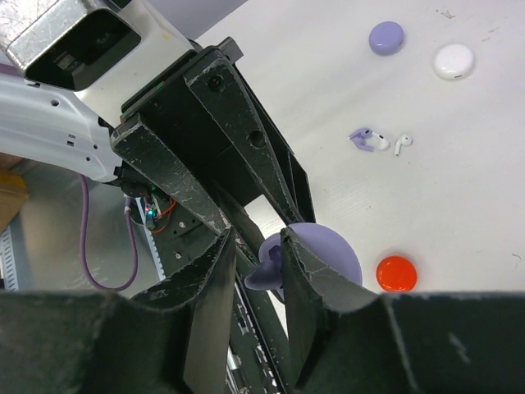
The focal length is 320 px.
For my lab report, what is the width of the lilac disc at (387, 36), in cm? Answer in a sentence. The real width of the lilac disc at (387, 36) is roughly 4.9 centimetres.
Please determine how far apart the lilac earbud at (362, 135) and the lilac disc at (387, 36) are. (Unit: cm) Answer in a sentence. The lilac earbud at (362, 135) and the lilac disc at (387, 36) sit about 15.6 centimetres from each other.
